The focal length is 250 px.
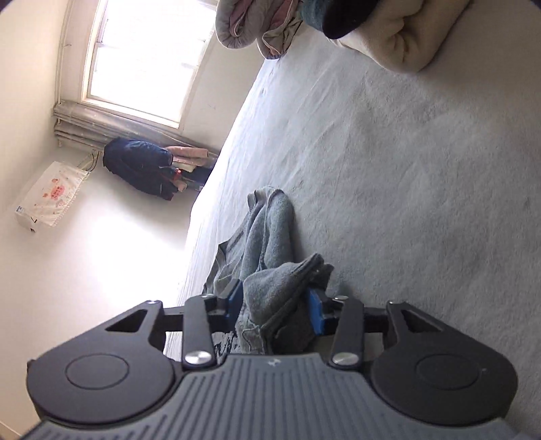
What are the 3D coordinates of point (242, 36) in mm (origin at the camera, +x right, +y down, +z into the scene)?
(-90, -565, 598)

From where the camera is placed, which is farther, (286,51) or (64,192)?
(64,192)

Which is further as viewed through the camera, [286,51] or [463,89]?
[286,51]

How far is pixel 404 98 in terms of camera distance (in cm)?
13.3

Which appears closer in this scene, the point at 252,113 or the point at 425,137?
the point at 425,137

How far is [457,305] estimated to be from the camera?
0.244ft

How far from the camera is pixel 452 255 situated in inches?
3.31

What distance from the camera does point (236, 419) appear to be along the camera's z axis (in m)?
0.038

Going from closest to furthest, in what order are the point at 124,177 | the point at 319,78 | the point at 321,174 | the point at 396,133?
the point at 396,133 < the point at 321,174 < the point at 319,78 < the point at 124,177

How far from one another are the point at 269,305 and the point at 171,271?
87.86 inches

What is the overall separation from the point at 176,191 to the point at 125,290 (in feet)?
3.839

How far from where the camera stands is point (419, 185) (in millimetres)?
112

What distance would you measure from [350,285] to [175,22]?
262.0 centimetres

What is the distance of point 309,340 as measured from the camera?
138 millimetres

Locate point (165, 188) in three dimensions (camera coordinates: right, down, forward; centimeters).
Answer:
(-109.8, -37.2, 240.3)

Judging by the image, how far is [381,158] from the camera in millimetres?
146

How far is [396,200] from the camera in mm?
126

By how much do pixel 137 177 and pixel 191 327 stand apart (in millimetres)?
2641

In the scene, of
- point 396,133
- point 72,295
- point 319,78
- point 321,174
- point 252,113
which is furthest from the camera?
point 72,295

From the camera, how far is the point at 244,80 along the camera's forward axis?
2.028m

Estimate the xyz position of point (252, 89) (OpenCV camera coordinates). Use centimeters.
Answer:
(-9.7, -65.0, 108.5)

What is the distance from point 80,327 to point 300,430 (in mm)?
2142

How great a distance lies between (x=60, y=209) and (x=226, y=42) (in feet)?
7.147
